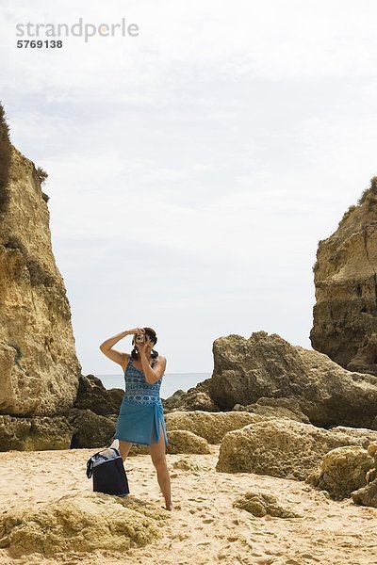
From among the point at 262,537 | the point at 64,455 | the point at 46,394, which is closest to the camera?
the point at 262,537

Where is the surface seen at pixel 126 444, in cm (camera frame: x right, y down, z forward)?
(-59, 156, 588)

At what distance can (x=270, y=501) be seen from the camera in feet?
19.9

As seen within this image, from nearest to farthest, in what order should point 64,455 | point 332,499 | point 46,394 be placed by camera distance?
point 332,499 → point 64,455 → point 46,394

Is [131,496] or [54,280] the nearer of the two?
[131,496]

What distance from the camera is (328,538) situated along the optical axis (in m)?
5.15

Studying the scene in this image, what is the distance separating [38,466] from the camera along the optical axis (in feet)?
27.5

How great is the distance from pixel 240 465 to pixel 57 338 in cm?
666

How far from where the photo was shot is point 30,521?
4633 millimetres

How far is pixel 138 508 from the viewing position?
529 centimetres

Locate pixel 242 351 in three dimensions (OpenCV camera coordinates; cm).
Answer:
(124, 159, 1408)

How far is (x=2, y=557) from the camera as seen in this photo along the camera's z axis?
4285 mm

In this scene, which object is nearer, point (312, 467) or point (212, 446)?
point (312, 467)

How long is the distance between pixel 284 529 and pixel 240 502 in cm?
74

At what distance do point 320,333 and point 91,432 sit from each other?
10293 mm

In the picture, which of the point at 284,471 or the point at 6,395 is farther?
the point at 6,395

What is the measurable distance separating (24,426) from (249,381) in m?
4.95

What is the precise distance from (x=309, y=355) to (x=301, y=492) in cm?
760

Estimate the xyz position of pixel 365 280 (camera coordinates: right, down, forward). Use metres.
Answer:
(5.53, -0.07, 19.20)

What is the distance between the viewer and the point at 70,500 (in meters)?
4.92

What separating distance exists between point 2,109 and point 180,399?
25.4 feet

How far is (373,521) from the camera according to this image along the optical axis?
19.2 ft

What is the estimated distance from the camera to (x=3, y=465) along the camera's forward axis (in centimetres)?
839
